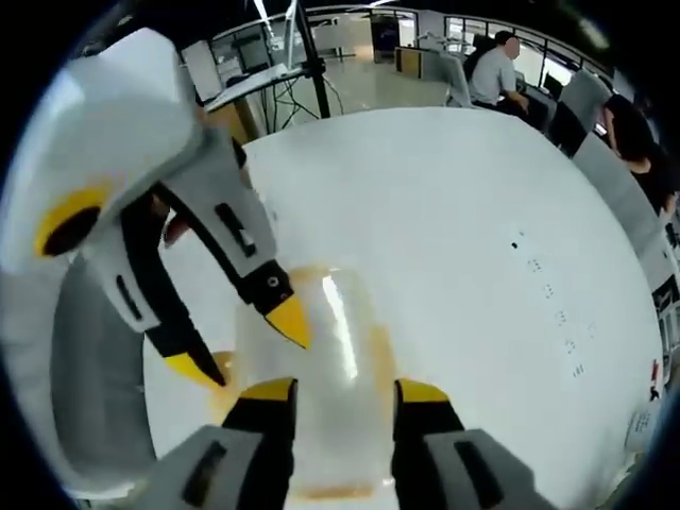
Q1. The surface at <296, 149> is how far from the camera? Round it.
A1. Depth: 16 in.

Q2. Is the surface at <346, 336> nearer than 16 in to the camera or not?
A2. Yes

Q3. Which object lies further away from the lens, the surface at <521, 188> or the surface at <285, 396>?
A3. The surface at <521, 188> is deeper.

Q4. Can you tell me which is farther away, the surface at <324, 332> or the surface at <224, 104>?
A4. The surface at <224, 104> lies farther out.

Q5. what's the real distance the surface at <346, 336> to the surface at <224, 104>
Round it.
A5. Just about 24 in.

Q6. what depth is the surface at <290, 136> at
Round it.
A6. Around 18 in.

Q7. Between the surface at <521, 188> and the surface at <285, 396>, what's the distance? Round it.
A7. About 19 in.

